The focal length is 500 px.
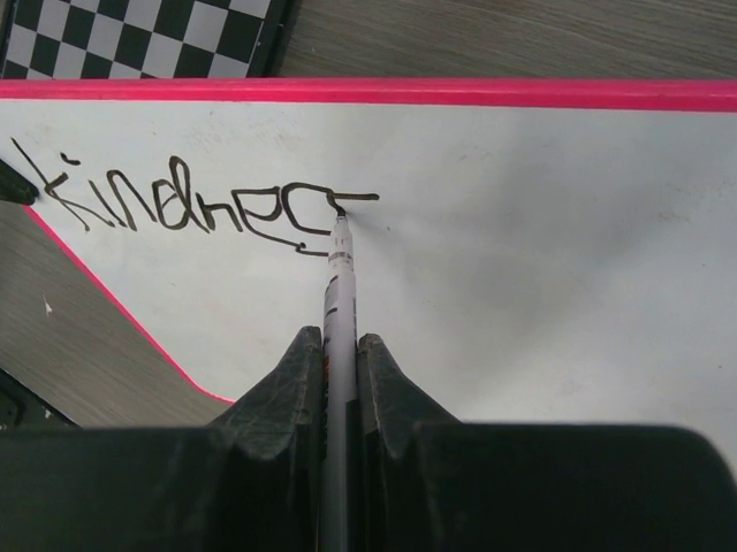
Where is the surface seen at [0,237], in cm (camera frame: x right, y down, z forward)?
(-41.4, -4.4, 54.3)

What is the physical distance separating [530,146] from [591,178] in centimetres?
2.0

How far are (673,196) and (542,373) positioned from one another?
118mm

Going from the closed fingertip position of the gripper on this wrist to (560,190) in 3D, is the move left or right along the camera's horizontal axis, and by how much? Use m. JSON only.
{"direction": "right", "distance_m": 0.065}

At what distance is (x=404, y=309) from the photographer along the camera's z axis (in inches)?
9.03

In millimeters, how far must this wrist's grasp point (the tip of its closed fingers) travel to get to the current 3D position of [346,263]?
25

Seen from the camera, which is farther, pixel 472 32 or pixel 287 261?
pixel 472 32

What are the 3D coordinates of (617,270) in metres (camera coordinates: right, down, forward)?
(0.084, -0.002, 0.170)

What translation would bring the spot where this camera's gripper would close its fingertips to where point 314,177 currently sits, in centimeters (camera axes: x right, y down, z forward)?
(-1.1, -5.5, 2.7)

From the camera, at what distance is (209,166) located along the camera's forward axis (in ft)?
0.615

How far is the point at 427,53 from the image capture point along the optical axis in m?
0.380

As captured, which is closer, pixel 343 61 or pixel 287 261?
pixel 287 261

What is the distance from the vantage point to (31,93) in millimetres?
185

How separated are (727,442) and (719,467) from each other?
25.6cm

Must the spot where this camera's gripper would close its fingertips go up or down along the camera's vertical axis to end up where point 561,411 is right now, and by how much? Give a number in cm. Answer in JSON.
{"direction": "down", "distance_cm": 5.0}

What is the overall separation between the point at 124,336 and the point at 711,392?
480mm

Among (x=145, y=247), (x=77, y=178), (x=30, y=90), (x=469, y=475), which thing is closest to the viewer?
(x=469, y=475)

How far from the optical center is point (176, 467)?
0.034m

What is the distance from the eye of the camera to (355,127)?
15.3 centimetres

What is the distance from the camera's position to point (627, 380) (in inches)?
8.65

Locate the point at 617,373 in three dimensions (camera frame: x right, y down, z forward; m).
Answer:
(0.108, 0.042, 0.218)

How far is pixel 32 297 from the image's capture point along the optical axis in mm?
531

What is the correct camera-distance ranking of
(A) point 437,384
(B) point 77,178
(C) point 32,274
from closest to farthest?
(B) point 77,178 < (A) point 437,384 < (C) point 32,274

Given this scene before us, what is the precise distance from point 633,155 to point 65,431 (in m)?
0.142

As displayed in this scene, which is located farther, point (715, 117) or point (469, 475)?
point (715, 117)

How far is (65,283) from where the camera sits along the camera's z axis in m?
0.514

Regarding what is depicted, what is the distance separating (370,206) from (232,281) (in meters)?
0.108
